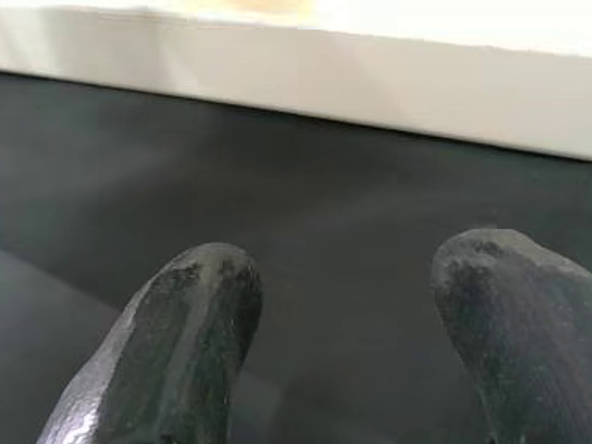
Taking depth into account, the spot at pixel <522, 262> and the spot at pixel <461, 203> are 10 centimetres apart.
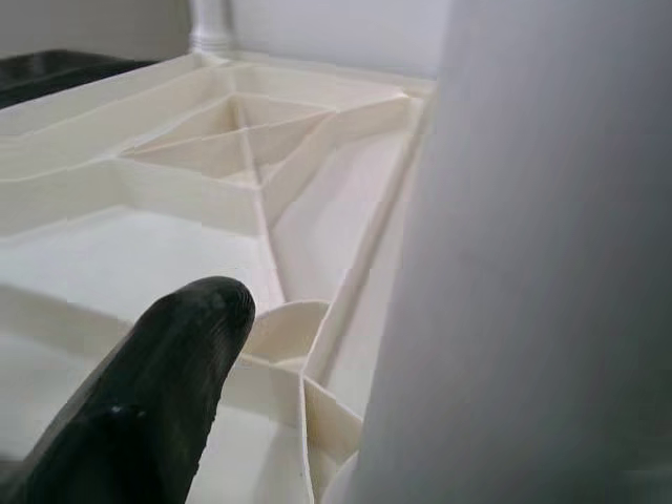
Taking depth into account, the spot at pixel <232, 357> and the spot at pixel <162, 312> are 2 centimetres apart.
